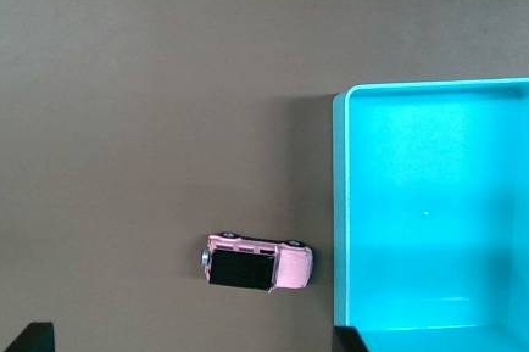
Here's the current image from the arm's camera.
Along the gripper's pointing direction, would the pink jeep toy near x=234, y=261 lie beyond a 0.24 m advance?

Yes.

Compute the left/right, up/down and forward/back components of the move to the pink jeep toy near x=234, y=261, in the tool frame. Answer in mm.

Go 21 mm right, 92 mm down and 356 mm forward.

